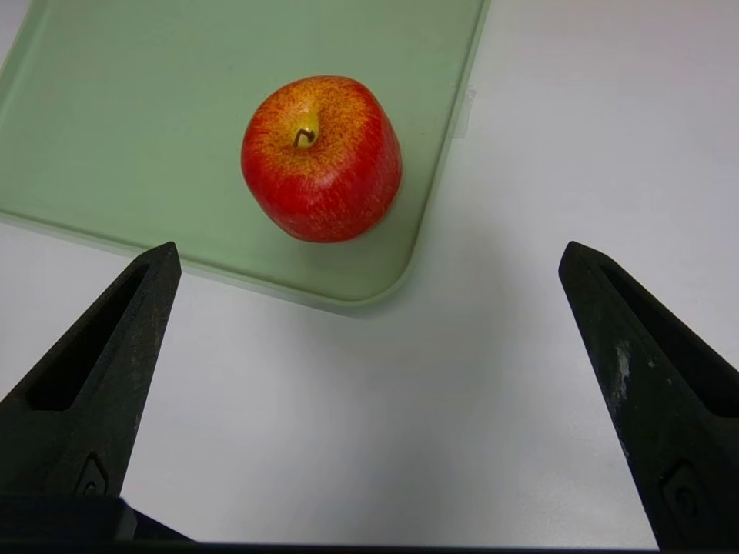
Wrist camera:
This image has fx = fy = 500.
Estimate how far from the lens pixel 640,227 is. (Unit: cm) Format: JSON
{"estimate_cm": 24.9}
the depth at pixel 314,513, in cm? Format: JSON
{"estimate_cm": 25.1}
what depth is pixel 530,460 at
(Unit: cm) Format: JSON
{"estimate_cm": 23.4}
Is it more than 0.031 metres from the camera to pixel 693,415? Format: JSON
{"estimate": true}
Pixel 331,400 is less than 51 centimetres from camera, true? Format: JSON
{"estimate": true}
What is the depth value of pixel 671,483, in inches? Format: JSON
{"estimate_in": 3.2}
